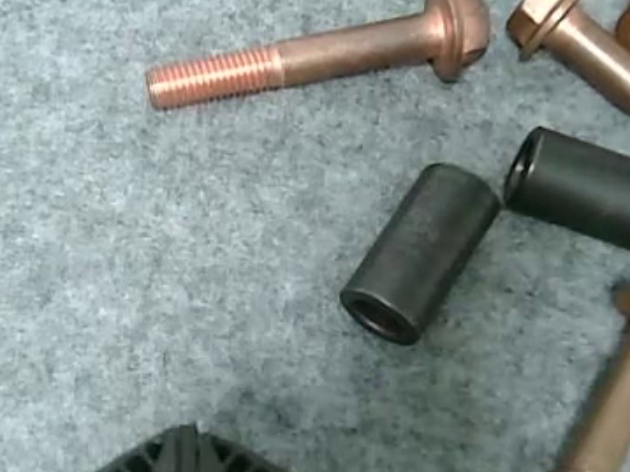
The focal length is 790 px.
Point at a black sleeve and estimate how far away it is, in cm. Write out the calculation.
Location: (417, 254)
Endpoints: (369, 331), (474, 175)
Size in the image = √((474 − 369)² + (331 − 175)²) = 188 px
Physical size ≈ 3.7 cm
Depth = focal length × physical size ÷ size in the image = 790 × 3.7 ÷ 188 = 15.5 cm
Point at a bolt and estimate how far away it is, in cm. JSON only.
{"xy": [608, 439], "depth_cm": 15.1}
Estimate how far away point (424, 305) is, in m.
0.152
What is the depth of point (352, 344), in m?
0.165
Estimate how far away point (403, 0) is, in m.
0.189
